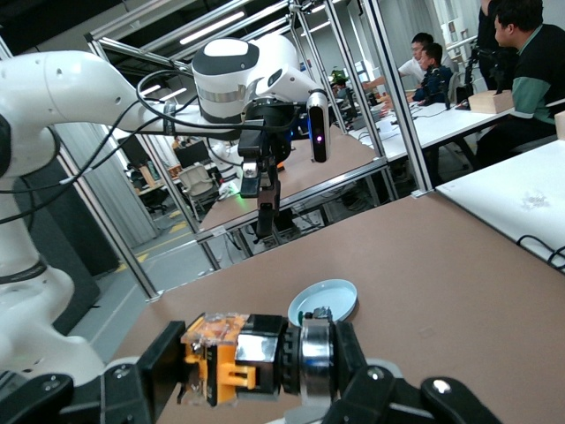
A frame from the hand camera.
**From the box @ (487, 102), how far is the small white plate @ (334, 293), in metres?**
1.52 m

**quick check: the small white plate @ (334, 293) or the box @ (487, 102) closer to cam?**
The small white plate

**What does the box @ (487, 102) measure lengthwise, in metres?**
0.23 m

